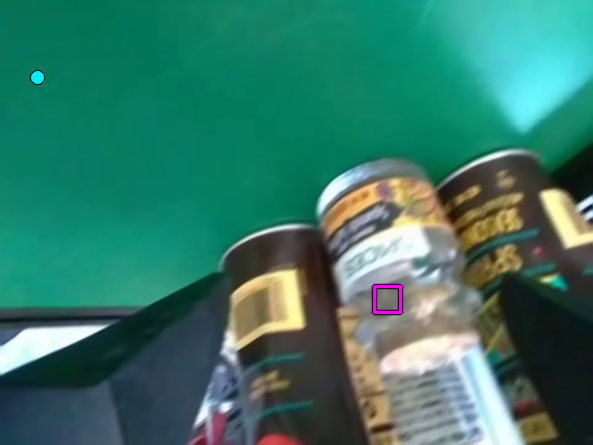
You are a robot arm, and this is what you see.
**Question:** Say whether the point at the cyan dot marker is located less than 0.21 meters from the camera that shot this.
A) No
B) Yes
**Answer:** B

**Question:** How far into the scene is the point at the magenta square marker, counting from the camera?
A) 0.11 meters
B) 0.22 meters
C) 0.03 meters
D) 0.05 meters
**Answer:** A

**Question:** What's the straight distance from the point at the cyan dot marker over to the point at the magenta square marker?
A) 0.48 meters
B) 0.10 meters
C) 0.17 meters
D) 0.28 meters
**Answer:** B

